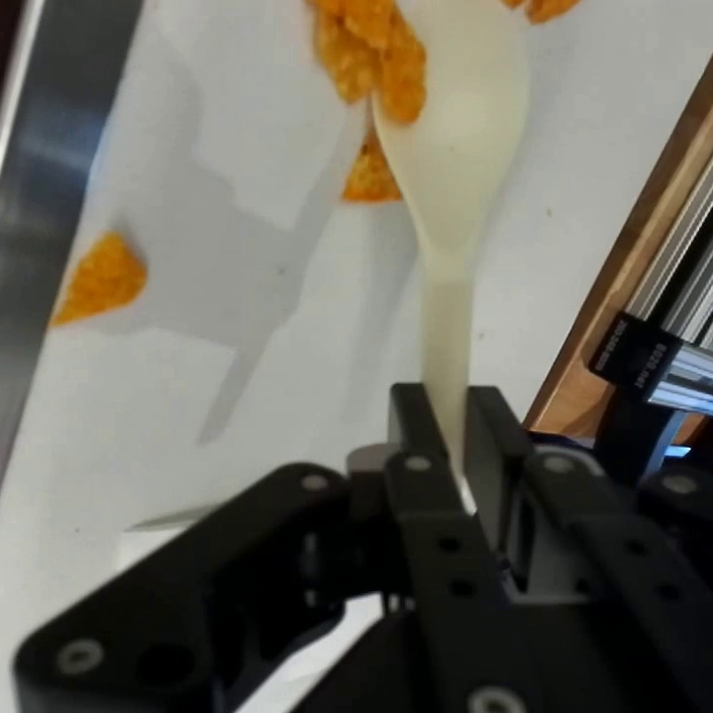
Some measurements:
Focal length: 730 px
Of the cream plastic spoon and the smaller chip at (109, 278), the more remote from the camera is the cream plastic spoon.
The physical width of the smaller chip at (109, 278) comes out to 1.2 cm.
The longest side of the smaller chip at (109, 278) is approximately 1.9 cm.
